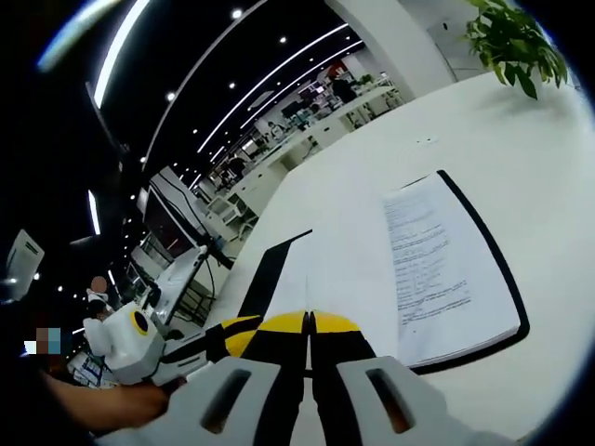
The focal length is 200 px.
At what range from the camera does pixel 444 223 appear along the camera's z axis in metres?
0.22

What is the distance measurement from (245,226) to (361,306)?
3335mm

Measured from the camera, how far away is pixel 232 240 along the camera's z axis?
349.3cm

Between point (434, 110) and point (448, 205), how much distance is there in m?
0.56

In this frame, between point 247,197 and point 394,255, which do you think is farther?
point 247,197

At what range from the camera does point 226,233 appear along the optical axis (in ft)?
11.17

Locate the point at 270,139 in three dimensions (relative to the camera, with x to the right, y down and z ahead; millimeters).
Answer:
(-1060, -2673, 5473)

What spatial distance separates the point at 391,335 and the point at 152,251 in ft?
21.26

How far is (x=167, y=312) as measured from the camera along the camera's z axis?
387 millimetres

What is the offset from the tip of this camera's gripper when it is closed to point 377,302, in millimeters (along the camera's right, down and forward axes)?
(83, 27, 85)

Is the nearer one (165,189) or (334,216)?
(334,216)

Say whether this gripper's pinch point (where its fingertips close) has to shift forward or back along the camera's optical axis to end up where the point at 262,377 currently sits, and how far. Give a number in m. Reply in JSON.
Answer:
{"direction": "back", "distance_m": 0.076}

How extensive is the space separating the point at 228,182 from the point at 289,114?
2689 millimetres

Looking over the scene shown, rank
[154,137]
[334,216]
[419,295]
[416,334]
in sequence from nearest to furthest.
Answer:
[416,334]
[419,295]
[334,216]
[154,137]

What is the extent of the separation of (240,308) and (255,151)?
590.1 centimetres

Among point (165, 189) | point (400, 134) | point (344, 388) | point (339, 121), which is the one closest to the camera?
point (344, 388)

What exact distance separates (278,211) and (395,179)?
47.6cm

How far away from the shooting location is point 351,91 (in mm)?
3544

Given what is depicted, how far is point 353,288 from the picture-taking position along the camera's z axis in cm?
25.2

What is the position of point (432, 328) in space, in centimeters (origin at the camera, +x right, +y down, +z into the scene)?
(12.3, 9.7, 14.2)

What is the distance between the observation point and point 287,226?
58.2 centimetres

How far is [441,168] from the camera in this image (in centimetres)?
30.3

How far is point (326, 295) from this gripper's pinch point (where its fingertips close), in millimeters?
159

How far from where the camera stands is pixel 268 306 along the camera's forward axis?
0.36 m

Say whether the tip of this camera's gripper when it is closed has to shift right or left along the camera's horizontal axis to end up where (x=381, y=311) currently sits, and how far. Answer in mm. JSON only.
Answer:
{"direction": "right", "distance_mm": 83}

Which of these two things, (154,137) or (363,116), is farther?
(363,116)

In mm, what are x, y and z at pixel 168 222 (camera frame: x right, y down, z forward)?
(-410, -16, 488)
